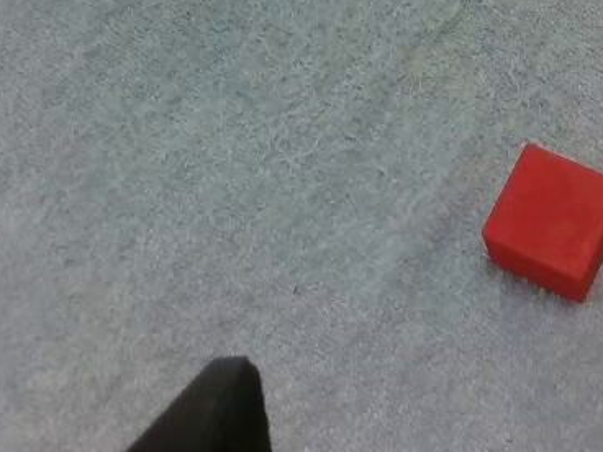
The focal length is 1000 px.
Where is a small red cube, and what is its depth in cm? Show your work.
Location: (554, 216)
Endpoints: (527, 277), (580, 164)
Apparent size = sqrt((580 - 527)^2 + (277 - 164)^2) = 125 px
Physical size ≈ 4.6 cm
Depth = focal length * physical size / apparent size = 1000 * 4.6 / 125 = 36.8 cm
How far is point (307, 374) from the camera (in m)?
0.387
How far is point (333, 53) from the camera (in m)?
0.438
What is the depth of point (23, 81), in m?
0.460
